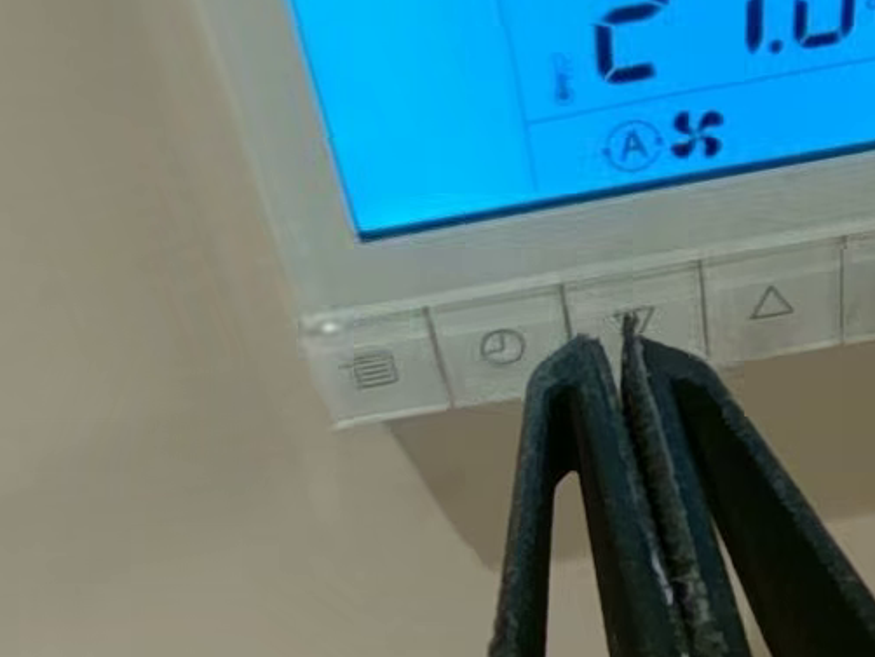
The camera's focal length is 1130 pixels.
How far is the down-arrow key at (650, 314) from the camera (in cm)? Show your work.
Physical size ≈ 1.6 cm
Opposite edges: (568, 321), (700, 310)
Size in the image = sqrt((700 - 568)^2 + (321 - 310)^2) = 132 px
Distance = focal length * physical size / size in the image = 1130 * 1.6 / 132 = 13.7 cm
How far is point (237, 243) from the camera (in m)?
0.17
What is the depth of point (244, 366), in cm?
18.8
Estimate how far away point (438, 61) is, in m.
0.12
